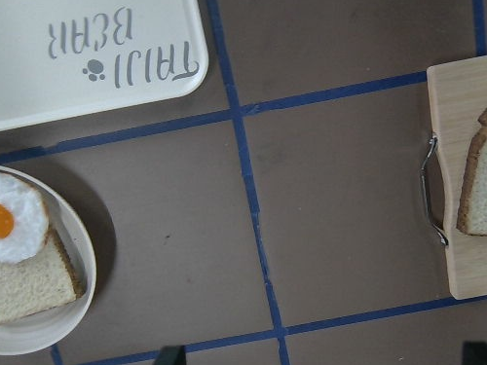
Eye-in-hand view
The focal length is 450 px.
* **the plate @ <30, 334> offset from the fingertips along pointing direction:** 29.7 cm
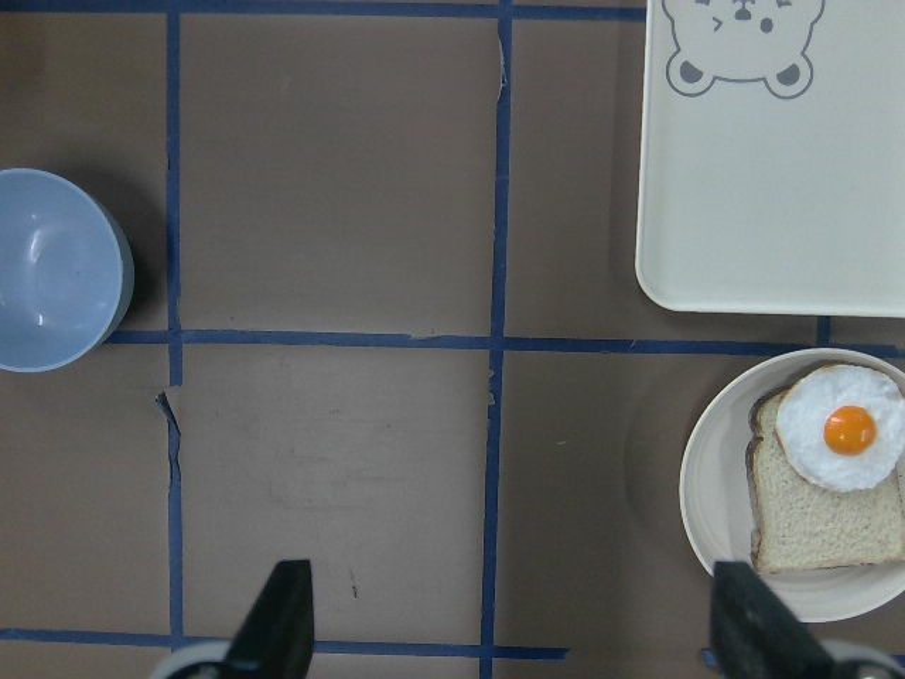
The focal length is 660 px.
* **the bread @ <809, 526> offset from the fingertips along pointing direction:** 30.3 cm
